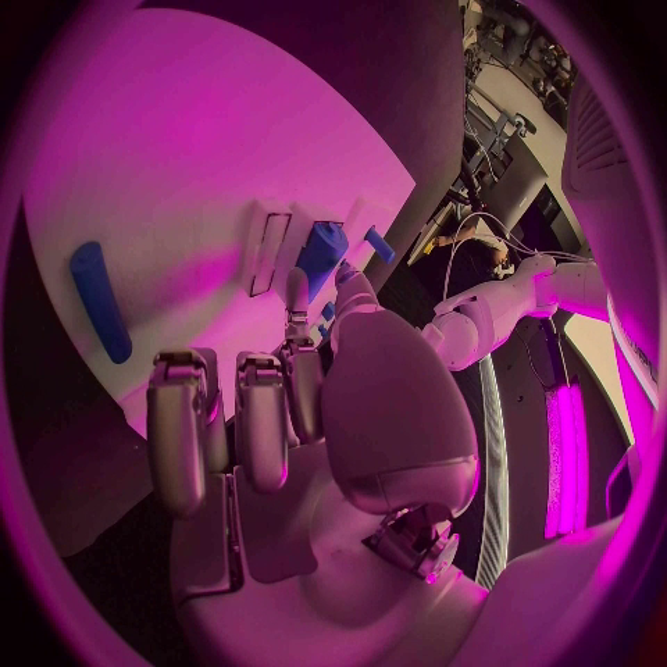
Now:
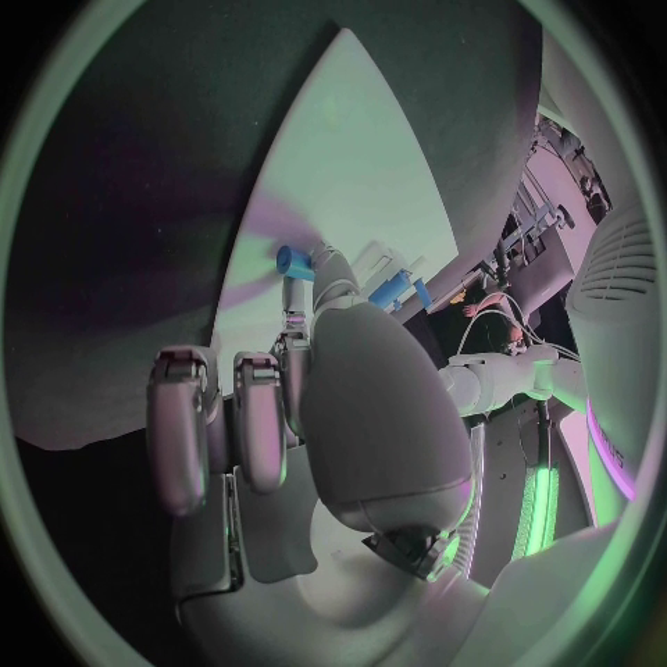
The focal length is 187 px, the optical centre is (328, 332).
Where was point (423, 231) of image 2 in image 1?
[339, 159]
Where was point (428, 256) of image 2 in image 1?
[371, 195]
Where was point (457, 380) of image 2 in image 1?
[449, 330]
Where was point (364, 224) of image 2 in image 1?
[212, 187]
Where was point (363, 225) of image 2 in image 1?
[211, 190]
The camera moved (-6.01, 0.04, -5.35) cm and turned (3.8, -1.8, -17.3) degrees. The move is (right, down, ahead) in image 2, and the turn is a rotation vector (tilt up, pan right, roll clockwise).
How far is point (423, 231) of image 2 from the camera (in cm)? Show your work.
In image 1: (339, 159)
Lens distortion: too large to triangulate
Depth ≈ 17.4 cm
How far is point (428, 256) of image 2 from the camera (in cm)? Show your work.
In image 1: (371, 195)
Lens distortion: too large to triangulate
Depth ≈ 23.9 cm
